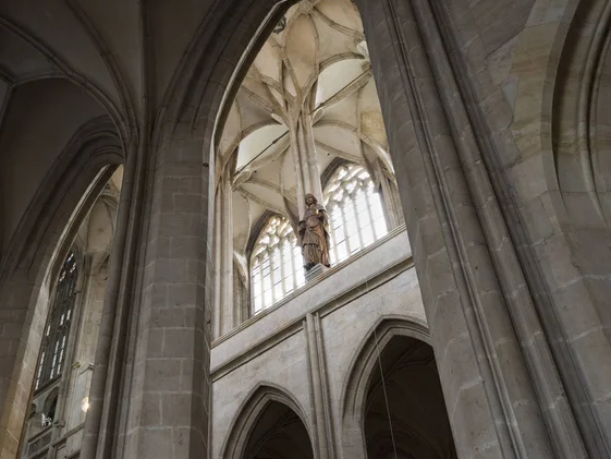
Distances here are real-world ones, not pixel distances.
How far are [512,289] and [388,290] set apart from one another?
6.15m

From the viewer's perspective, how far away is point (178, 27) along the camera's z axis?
28.4 feet

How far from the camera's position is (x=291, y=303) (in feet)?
35.8

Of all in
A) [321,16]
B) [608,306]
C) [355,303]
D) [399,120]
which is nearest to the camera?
[608,306]

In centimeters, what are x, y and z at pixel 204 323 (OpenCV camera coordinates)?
(-88, 82, 602)

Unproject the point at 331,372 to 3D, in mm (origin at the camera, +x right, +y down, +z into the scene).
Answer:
(366, 1997, 9660)

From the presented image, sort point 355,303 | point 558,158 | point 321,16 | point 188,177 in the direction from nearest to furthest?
point 558,158
point 188,177
point 355,303
point 321,16

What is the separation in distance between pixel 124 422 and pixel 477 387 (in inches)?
123

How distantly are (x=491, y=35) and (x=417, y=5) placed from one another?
0.90m

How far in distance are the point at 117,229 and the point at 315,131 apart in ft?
32.9

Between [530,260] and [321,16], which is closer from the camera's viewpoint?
[530,260]

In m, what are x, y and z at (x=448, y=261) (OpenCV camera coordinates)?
(0.80, 0.18, 3.86)

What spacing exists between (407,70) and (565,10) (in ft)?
4.01

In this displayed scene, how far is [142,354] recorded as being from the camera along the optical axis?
567 centimetres

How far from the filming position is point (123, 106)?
27.4ft

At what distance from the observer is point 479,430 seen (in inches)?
126

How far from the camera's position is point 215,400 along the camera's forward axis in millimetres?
11202

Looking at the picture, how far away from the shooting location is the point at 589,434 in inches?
114

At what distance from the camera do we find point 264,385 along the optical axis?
10521 mm

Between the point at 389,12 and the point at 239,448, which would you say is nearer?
the point at 389,12

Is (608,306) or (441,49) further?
(441,49)

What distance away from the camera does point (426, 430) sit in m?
12.1

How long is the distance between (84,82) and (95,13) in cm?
87
